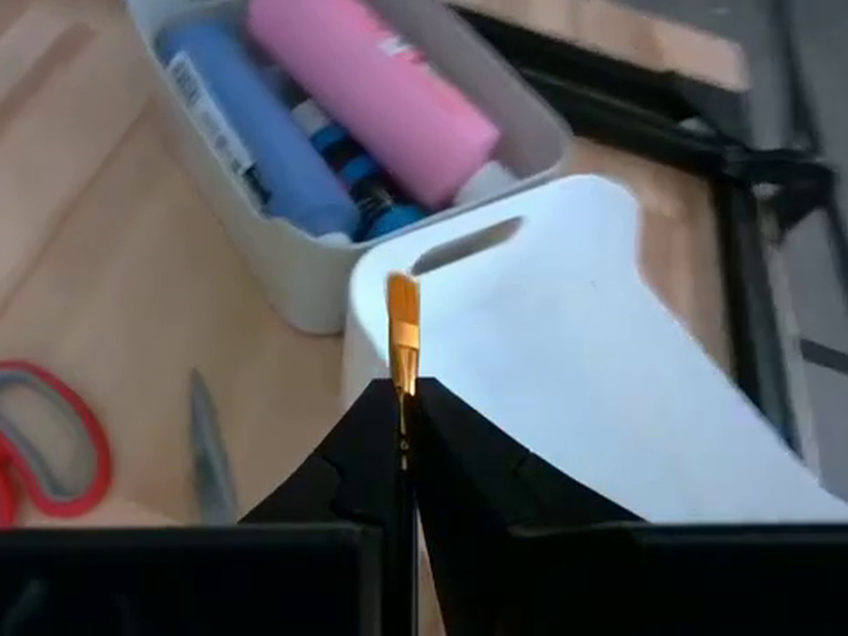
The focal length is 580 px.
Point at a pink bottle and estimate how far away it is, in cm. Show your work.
Location: (368, 98)
Edge pixels: (334, 117), (406, 44)
Size in the image = sqrt((406 - 334)^2 + (117 - 44)^2) = 103 px
True size: about 4.7 cm
Distance = focal length * true size / size in the image = 580 * 4.7 / 103 = 26.5 cm
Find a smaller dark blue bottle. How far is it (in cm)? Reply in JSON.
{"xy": [359, 177], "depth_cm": 27.7}
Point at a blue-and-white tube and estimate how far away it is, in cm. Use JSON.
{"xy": [241, 124], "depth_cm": 26.1}
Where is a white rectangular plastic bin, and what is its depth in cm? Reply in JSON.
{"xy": [299, 272], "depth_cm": 22.1}
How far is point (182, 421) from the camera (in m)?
0.239
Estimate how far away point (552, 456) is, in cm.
25.6
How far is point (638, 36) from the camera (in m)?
0.463
